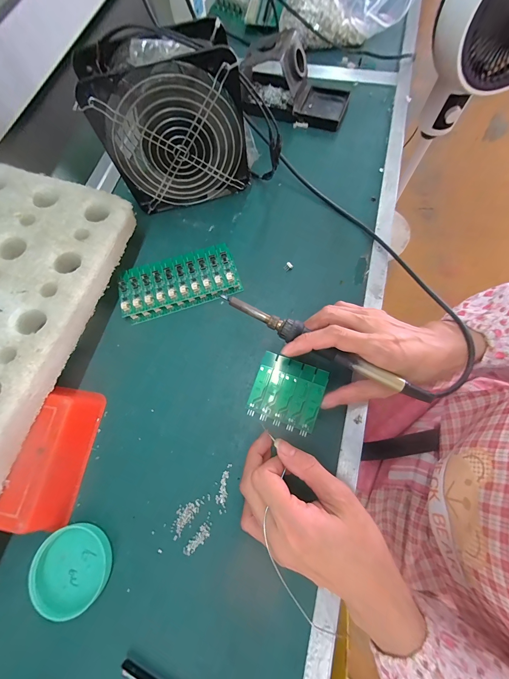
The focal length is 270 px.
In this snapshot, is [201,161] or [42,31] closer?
[201,161]

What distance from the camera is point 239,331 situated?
308 millimetres

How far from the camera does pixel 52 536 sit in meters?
0.248

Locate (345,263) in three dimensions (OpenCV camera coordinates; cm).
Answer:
(11.0, -9.3, 32.9)

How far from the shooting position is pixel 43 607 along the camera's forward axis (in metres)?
0.229

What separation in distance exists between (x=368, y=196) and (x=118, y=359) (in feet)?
1.229

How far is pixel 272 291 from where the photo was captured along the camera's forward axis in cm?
32.2

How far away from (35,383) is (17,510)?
0.349ft

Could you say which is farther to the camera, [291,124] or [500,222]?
[500,222]

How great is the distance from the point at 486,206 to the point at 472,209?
0.063 m

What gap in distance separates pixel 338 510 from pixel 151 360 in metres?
0.231

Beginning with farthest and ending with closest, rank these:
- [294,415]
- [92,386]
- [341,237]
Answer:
[341,237] → [92,386] → [294,415]

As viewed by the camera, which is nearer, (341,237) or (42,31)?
(341,237)

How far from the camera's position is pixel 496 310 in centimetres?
25.6

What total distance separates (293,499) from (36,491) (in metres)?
0.222

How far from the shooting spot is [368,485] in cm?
37.2

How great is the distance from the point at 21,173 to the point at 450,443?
572 millimetres

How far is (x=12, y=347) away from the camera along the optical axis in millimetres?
244

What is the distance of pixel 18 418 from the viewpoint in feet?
0.759

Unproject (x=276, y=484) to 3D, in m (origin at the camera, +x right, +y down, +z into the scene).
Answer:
(0.016, 0.107, 0.199)

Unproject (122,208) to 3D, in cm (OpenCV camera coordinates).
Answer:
(-15.0, -14.9, 30.8)

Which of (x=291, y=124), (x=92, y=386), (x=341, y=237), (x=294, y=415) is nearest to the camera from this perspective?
(x=294, y=415)

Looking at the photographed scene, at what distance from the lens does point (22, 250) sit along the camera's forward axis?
280 mm
